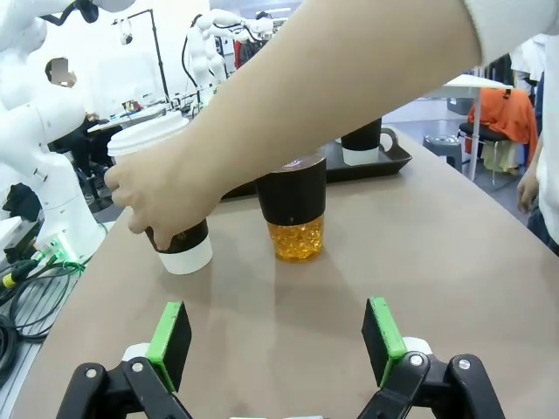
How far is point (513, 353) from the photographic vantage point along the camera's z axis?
0.189m

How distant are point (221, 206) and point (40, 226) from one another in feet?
2.335

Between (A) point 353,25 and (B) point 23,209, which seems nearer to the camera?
(A) point 353,25

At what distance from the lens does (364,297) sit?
0.281 m

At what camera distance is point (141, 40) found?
2.100 meters

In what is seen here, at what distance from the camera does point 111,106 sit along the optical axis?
77.57 inches

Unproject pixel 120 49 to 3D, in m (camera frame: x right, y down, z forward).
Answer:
(-1.313, -1.387, 2.101)

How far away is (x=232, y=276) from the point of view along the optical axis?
33.5cm

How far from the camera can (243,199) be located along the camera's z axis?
19.41 inches

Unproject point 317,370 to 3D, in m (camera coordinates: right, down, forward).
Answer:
(0.028, 0.116, 0.221)

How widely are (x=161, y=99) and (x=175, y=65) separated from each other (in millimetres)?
351

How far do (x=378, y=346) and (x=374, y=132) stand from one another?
0.445 metres

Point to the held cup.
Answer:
(176, 239)

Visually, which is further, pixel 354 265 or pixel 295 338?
pixel 354 265

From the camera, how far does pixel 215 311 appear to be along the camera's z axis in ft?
0.954

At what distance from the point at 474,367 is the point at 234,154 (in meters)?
0.170

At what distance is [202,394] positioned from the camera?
212 millimetres

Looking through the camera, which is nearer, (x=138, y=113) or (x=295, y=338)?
(x=295, y=338)
